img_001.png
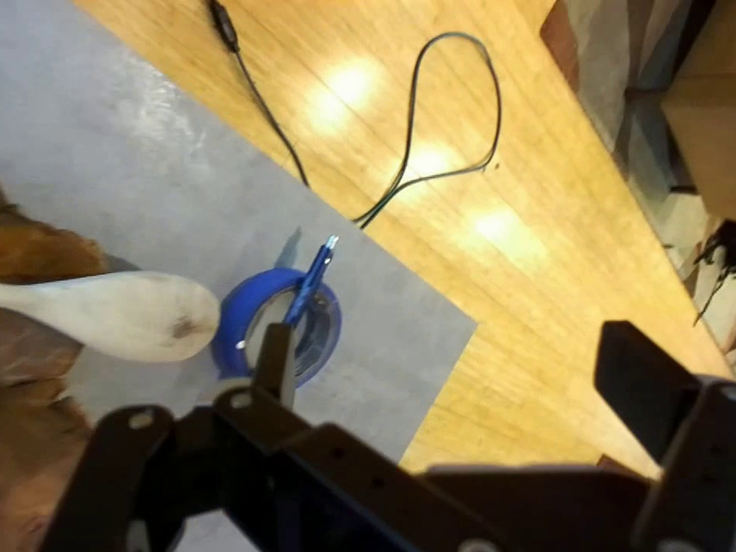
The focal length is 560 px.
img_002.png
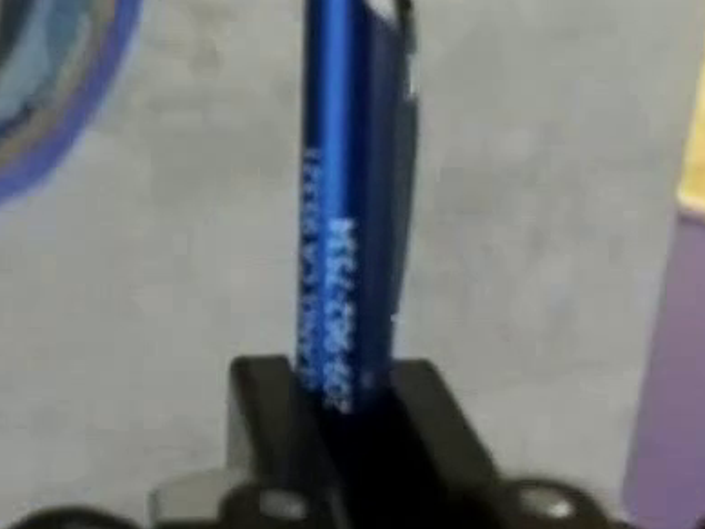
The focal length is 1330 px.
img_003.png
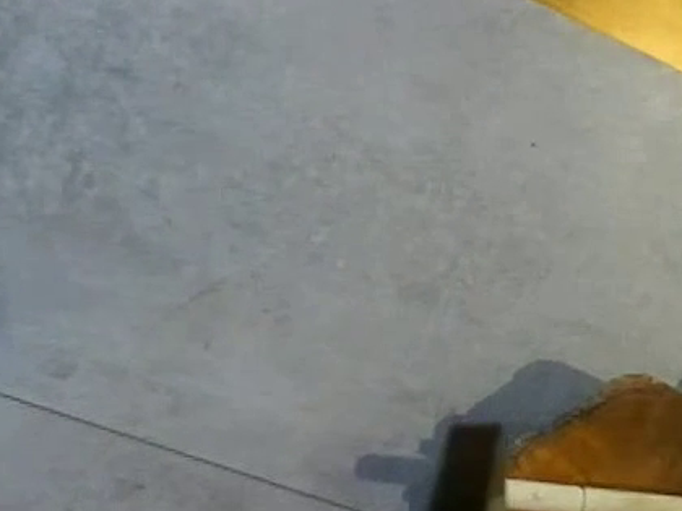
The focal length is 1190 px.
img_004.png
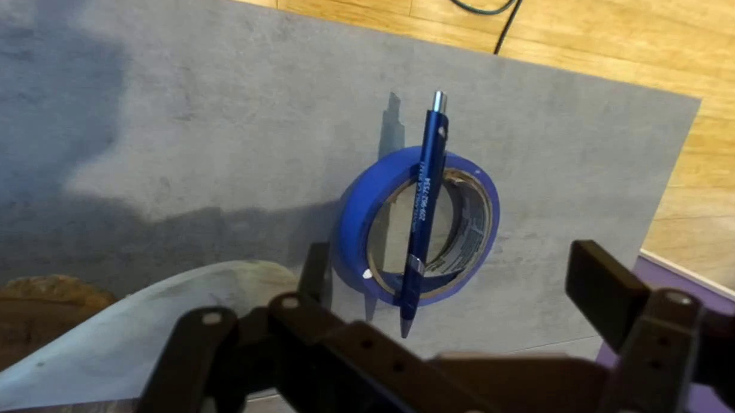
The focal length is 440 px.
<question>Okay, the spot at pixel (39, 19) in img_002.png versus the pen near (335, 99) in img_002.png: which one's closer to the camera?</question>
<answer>Comparing the spot at pixel (39, 19) in img_002.png with the pen near (335, 99) in img_002.png, the nearer to the camera is the pen near (335, 99) in img_002.png.</answer>
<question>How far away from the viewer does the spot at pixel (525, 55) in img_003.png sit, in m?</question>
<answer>Relative to the camera, the spot at pixel (525, 55) in img_003.png sits at a depth of 0.50 metres.</answer>
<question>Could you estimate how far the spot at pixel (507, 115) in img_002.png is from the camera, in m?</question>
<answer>The camera sees the spot at pixel (507, 115) in img_002.png at a depth of 0.33 metres.</answer>
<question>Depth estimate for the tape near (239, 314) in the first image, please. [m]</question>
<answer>Looking through the camera, the tape near (239, 314) in the first image is about 0.40 metres away.</answer>
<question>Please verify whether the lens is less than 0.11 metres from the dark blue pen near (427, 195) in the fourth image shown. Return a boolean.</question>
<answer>False</answer>
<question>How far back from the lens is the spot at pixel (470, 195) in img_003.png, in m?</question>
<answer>Measured from the camera, the spot at pixel (470, 195) in img_003.png is 0.50 metres away.</answer>
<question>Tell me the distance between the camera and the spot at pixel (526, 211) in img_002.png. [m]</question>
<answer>The photo places the spot at pixel (526, 211) in img_002.png at a depth of 0.35 metres.</answer>
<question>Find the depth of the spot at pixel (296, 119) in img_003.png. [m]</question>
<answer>The range from the camera to the spot at pixel (296, 119) in img_003.png is 0.50 metres.</answer>
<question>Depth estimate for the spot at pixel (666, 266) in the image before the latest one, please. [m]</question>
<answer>The range from the camera to the spot at pixel (666, 266) in the image before the latest one is 0.51 metres.</answer>
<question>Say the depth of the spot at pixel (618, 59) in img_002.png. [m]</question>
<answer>The spot at pixel (618, 59) in img_002.png sits 0.35 metres from the camera.</answer>
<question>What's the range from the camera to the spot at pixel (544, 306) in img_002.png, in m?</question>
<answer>The spot at pixel (544, 306) in img_002.png lies at roughly 0.36 metres from the camera.</answer>
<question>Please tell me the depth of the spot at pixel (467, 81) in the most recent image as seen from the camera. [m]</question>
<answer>Seen from the camera, the spot at pixel (467, 81) in the most recent image lies at a depth of 0.26 metres.</answer>
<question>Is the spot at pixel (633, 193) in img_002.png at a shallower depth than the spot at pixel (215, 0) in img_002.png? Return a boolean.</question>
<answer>False</answer>
